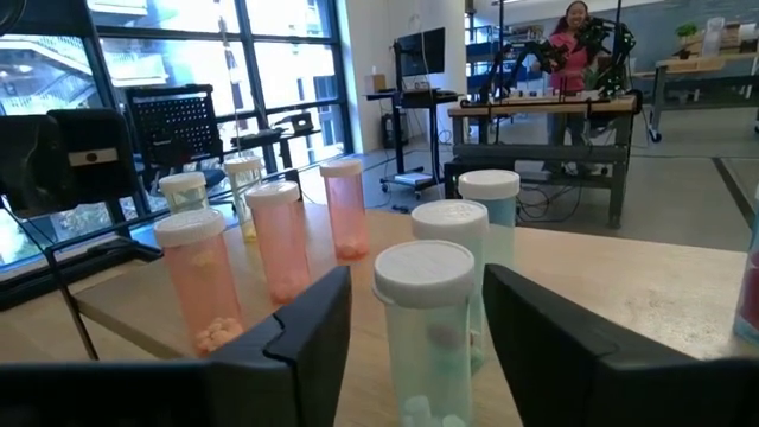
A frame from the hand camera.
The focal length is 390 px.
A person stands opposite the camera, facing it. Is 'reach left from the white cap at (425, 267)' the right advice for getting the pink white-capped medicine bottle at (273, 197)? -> no
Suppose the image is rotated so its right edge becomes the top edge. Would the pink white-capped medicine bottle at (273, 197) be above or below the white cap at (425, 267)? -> below
